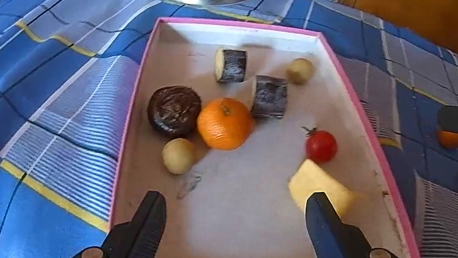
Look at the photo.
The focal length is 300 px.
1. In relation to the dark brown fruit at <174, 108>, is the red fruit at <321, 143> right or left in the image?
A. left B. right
B
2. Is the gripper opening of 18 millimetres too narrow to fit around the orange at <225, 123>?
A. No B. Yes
B
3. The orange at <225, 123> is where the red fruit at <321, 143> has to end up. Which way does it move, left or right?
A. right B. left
B
